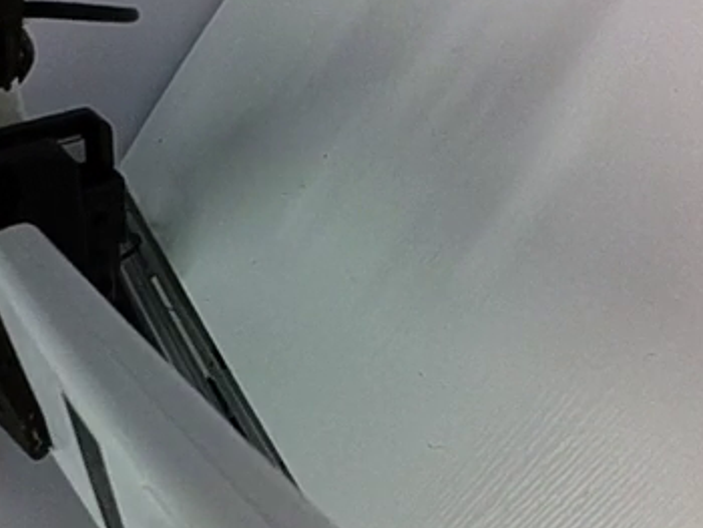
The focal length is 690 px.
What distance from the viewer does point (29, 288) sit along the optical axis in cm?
12.7

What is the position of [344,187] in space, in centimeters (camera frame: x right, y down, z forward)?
(-0.4, -4.9, 44.0)

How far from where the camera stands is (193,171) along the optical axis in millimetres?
561

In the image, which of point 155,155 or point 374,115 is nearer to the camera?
point 374,115

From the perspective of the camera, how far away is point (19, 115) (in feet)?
0.66

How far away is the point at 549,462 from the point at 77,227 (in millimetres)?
231

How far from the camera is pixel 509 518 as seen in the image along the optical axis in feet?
1.01

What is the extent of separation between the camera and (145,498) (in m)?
0.09

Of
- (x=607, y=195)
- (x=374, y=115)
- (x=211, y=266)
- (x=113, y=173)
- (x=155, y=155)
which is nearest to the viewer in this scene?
(x=113, y=173)

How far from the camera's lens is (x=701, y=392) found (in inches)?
10.44

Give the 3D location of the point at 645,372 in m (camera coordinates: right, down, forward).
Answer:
(0.130, 0.047, 0.284)

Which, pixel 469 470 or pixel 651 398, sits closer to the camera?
pixel 651 398

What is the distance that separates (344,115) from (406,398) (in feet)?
0.65

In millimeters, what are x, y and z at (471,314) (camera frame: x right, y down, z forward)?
(62, 26, 353)

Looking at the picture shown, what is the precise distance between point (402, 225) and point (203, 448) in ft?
1.04

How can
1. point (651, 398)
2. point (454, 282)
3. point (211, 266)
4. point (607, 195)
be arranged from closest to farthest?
point (651, 398), point (607, 195), point (454, 282), point (211, 266)

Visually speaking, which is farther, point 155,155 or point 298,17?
point 155,155

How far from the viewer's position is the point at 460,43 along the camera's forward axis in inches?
15.98

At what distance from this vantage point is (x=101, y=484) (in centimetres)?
11.1

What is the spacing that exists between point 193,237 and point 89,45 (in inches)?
8.81

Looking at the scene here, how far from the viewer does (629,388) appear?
287 millimetres

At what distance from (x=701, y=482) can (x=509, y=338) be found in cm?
11.9

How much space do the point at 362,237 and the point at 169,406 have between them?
323 millimetres
